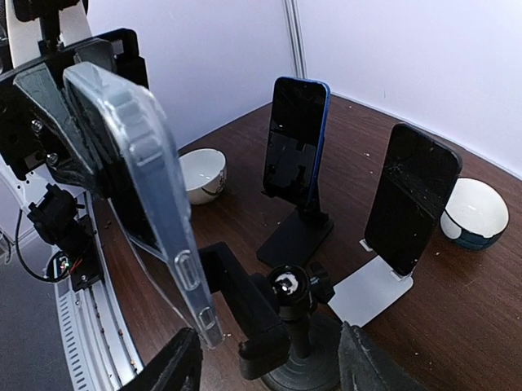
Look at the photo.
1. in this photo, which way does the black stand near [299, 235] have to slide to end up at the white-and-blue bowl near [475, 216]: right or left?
right
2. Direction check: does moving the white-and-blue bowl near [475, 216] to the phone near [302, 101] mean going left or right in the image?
left
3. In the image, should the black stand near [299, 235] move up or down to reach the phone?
up
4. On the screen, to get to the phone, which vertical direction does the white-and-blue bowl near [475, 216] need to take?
up
